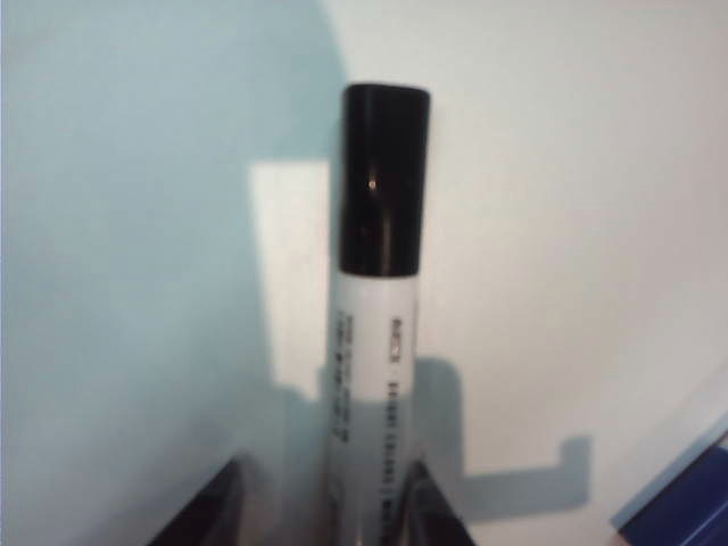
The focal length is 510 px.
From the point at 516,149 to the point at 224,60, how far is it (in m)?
0.055

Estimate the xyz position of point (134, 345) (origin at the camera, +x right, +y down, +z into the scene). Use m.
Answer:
(-0.044, 0.013, 0.095)

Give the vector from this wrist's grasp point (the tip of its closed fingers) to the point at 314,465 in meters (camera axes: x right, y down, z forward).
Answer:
(-0.003, 0.001, 0.010)

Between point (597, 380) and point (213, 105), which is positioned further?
point (597, 380)

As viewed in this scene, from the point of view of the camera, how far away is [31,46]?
3.27 inches

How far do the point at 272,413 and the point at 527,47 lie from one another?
0.085 meters

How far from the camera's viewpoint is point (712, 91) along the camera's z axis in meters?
0.103

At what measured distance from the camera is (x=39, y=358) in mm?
93

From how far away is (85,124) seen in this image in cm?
8.7

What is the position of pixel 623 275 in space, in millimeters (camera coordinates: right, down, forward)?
(52, 0, 108)

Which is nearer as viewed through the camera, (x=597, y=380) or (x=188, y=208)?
(x=188, y=208)

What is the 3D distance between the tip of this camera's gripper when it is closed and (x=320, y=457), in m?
0.010

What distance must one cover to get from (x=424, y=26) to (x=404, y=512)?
0.086 meters

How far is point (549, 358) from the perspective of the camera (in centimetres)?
10.9

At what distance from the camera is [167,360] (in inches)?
3.80

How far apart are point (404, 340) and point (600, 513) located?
0.073m

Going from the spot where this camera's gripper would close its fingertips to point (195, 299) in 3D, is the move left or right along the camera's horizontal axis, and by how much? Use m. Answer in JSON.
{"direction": "left", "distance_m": 0.024}

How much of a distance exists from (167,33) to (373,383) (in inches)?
2.63

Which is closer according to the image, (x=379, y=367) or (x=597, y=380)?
(x=379, y=367)

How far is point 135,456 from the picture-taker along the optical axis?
3.91 inches

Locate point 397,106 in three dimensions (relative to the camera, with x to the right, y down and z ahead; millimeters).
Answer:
(4, -25, 78)

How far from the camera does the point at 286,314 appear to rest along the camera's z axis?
0.323 feet

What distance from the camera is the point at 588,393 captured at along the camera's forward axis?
0.368ft
